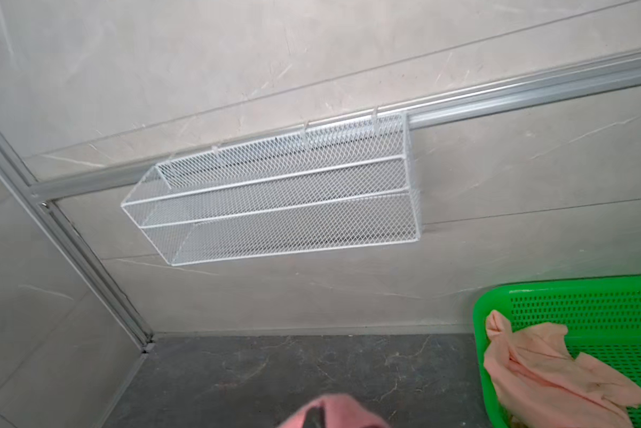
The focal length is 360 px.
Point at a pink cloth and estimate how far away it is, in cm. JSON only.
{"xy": [567, 396], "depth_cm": 48.9}
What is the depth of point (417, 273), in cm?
66.9
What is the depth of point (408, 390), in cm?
62.6
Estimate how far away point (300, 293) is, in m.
0.761
